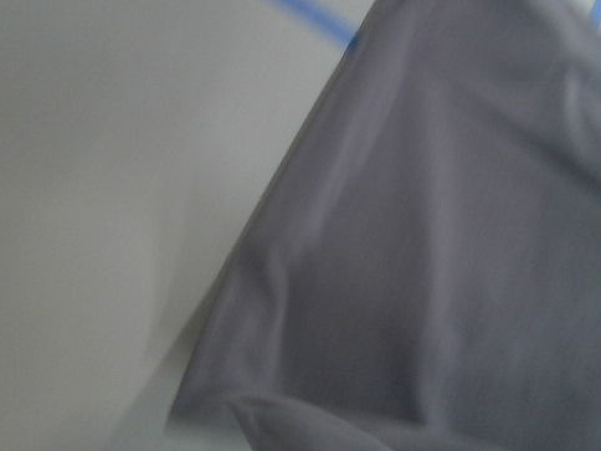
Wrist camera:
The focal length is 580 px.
Q1. How far from the camera would you say pixel x=13, y=218 is? Tell me briefly.
A1. About 28.2 cm.

Q2. Quick one: depth of pixel x=445, y=301? Tell me briefly.
A2. 33.2 cm.

Q3. In the actual world, pixel x=445, y=301 is how far from pixel x=183, y=51? Tell me briefly.
A3. ~19.9 cm

Q4. Kindly provide the distance between pixel x=13, y=218 and pixel x=117, y=264. Tell me briefly.
A4. 5.2 cm

Q5. Which sits closer to the camera, pixel x=592, y=51 or pixel x=215, y=384, in this frame? Tell me briefly.
A5. It's pixel x=215, y=384.

